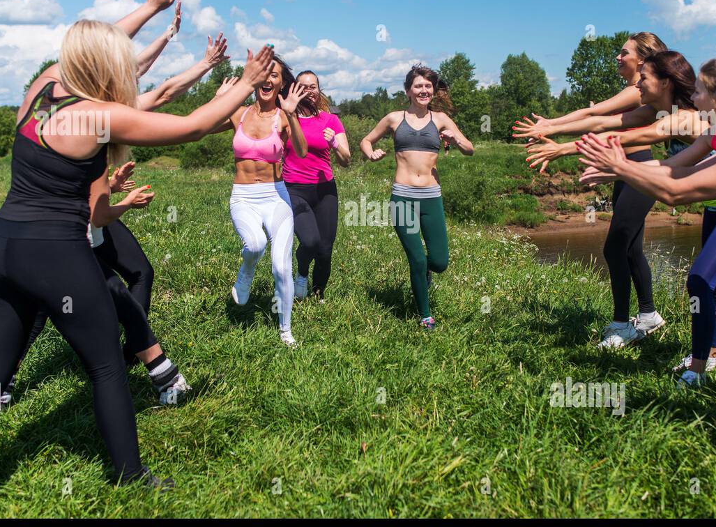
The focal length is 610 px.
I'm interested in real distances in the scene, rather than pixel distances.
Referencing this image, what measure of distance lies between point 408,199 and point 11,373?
11.7ft

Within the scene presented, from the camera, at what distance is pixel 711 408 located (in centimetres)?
372

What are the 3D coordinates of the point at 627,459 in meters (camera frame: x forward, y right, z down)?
(3.30, 1.47, 1.07)

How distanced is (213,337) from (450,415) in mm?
2250

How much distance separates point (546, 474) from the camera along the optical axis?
3.21 metres

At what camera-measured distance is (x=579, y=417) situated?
3.68 metres

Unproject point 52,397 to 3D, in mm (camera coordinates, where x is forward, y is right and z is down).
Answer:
(4212, -2048, 900)

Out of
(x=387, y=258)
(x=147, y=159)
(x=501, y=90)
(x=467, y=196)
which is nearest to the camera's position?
(x=387, y=258)

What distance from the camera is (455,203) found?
2031 centimetres

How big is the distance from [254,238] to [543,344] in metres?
2.58

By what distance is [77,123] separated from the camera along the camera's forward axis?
2721 mm

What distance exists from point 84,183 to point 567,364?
11.7 ft

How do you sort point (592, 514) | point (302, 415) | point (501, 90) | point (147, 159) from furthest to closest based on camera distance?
1. point (501, 90)
2. point (147, 159)
3. point (302, 415)
4. point (592, 514)

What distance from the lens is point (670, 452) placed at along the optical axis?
10.9 feet

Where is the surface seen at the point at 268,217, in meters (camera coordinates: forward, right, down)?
(5.30, -0.77, -0.40)

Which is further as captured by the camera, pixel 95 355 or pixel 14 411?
pixel 14 411

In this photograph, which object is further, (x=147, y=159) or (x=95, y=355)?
(x=147, y=159)

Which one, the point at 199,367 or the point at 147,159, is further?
the point at 147,159

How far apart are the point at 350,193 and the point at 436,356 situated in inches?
496

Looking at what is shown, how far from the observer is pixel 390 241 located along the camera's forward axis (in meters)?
10.5

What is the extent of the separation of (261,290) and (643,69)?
4196 mm

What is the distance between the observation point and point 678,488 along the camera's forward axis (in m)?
3.08

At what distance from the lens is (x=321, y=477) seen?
10.8 feet
